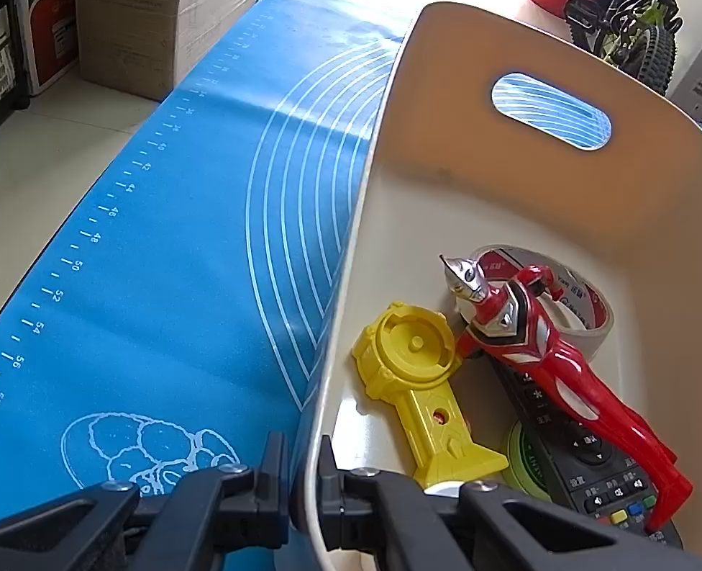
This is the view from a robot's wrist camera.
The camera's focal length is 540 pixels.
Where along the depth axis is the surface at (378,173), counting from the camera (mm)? Close to 319 mm.
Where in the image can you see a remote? (596,465)
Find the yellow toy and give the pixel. (415,371)
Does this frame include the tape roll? Yes
